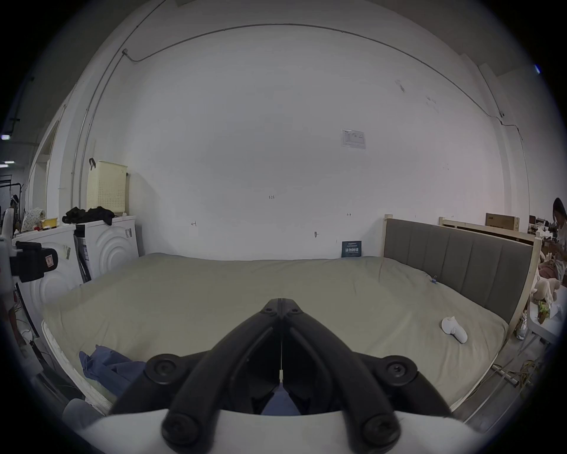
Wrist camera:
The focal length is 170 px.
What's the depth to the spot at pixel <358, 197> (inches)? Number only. 49.5
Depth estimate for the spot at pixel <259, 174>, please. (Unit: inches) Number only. 48.1
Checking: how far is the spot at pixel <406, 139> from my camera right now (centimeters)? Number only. 120.3
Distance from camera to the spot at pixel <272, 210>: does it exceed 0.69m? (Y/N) Y.
